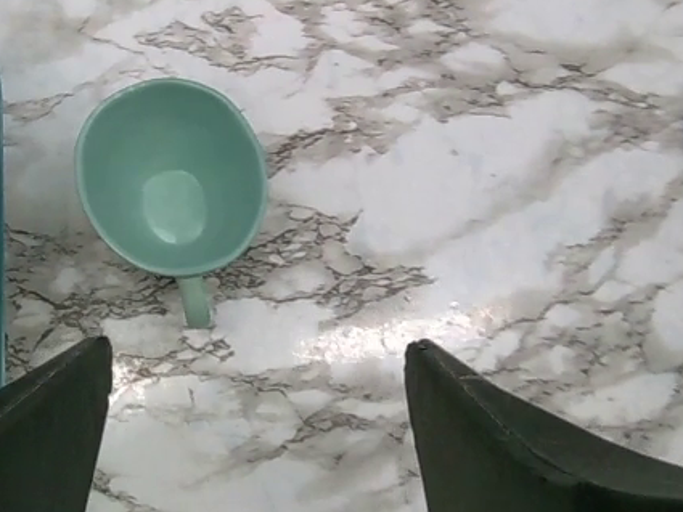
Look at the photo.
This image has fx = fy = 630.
Pixel (322,392): less than 20 centimeters from camera?
A: Yes
B: No
B
How far away from the viewer does the teal mug at (171,178) sit?
A: 15.7 centimeters
B: 33.8 centimeters
C: 72.9 centimeters
B
Determine the distance from pixel (532,73) to pixel (428,445).
A: 55.4 centimeters
B: 34.7 centimeters
B
dist pixel (132,410) to the teal mug at (171,178)?
A: 19.1 centimeters
B: 12.5 centimeters
B
depth from camera for pixel (428,445)
A: 13.0 centimeters
B: 7.3 centimeters
A
From this vantage point, how far off is pixel (267,10)?
A: 58.9 centimeters
B: 90.3 centimeters
C: 38.4 centimeters
C
Distance from camera to pixel (365,178): does it exceed 20 centimeters?
A: Yes
B: No
A
